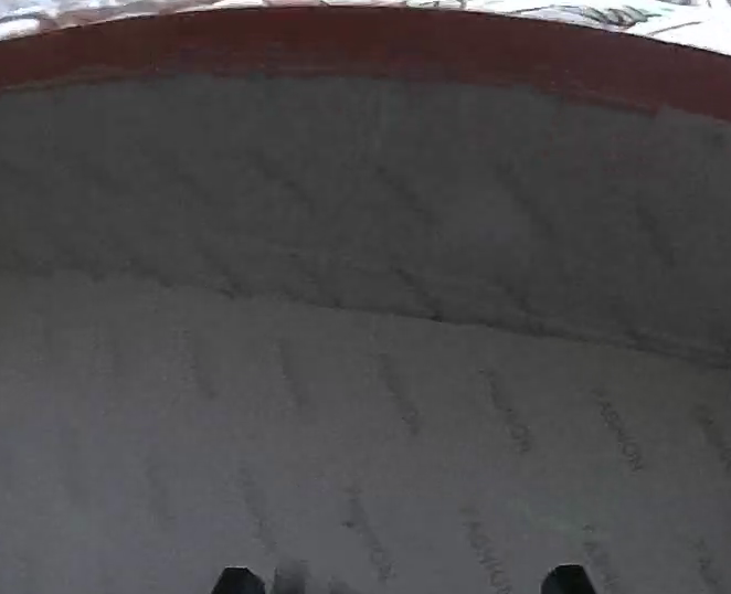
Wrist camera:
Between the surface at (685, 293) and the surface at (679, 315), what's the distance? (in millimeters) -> 9 millimeters.
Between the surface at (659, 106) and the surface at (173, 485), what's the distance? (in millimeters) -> 134 millimeters.
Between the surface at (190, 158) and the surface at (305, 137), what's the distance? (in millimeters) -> 30 millimeters.
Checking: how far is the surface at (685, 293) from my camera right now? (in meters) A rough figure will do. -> 0.14 meters.
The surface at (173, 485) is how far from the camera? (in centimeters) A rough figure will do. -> 16 centimeters.
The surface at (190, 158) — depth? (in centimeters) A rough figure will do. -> 15 centimeters.
